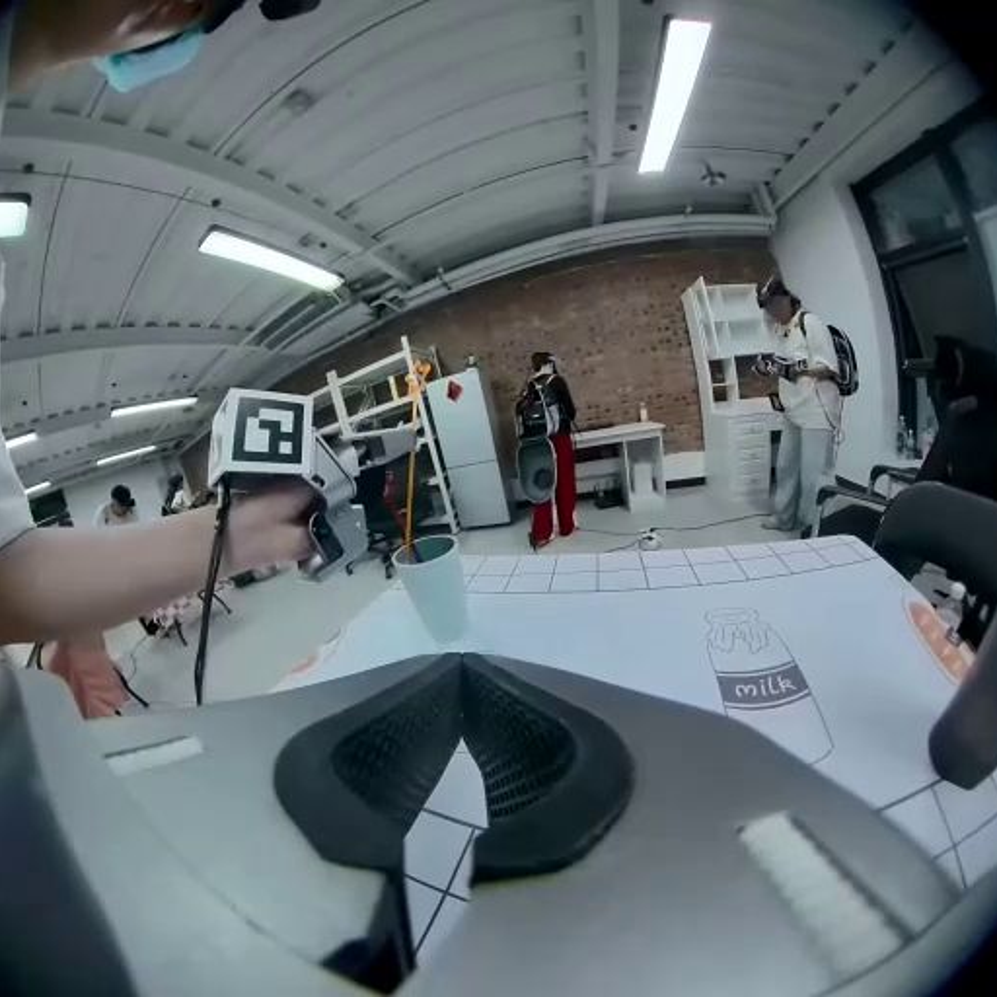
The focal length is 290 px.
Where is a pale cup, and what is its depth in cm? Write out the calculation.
Location: (431, 581)
Endpoints: (409, 594), (465, 585)
Size in pixels = √((465 - 409)² + (594 - 585)²) = 57 px
True size ≈ 6.7 cm
Depth = focal length · true size / size in pixels = 290 · 6.7 / 57 = 34.1 cm
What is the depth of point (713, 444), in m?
2.260
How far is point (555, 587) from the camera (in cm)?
41.9
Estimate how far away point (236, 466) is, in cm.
17.4
